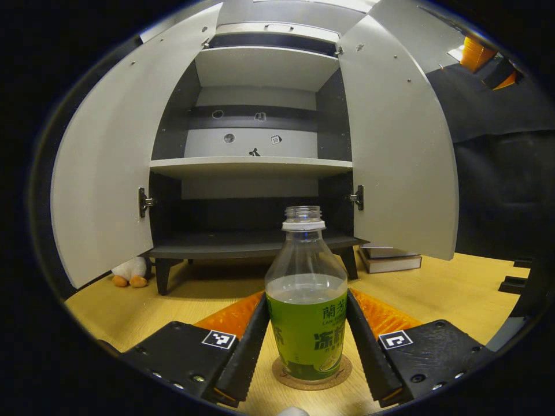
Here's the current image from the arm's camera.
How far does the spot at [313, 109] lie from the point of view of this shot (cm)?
63.6
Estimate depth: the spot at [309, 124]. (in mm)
634
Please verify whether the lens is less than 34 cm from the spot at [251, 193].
nope
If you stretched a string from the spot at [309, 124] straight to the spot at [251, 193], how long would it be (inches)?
14.7
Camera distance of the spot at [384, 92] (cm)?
24.8
